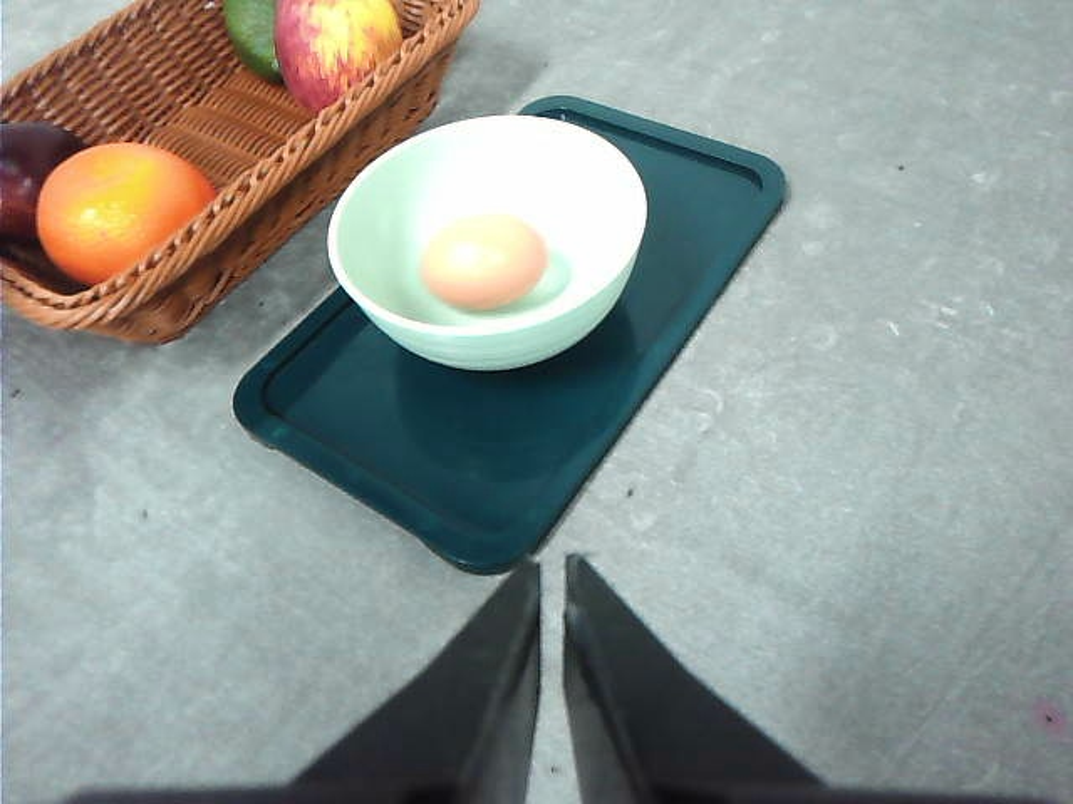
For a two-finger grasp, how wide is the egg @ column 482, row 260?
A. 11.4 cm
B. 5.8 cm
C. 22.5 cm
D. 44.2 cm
B.
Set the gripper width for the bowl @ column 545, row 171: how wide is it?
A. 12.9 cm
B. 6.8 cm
A.
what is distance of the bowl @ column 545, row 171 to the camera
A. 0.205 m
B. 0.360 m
B.
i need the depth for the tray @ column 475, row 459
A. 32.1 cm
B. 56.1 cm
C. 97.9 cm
A.
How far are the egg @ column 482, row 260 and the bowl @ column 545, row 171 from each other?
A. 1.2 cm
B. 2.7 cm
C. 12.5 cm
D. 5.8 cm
D.
